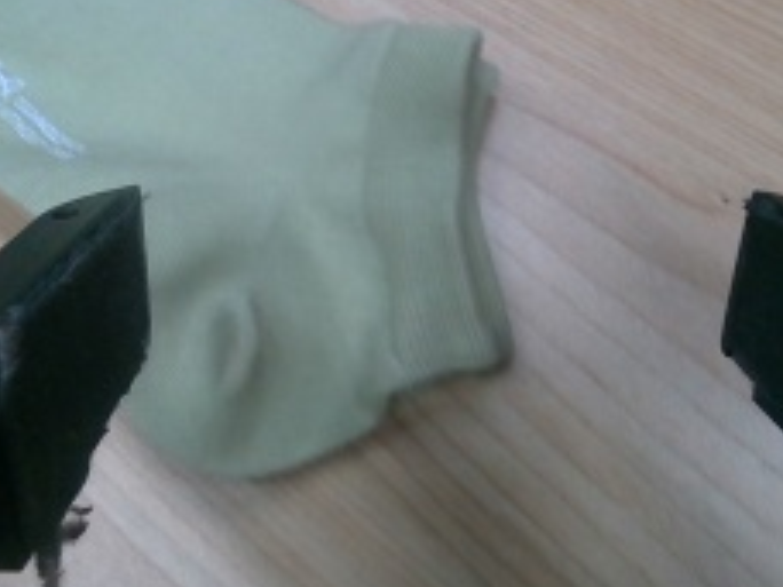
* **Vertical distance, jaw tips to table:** 37 millimeters.
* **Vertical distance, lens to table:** 140 millimeters.
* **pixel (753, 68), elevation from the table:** 0 millimeters.
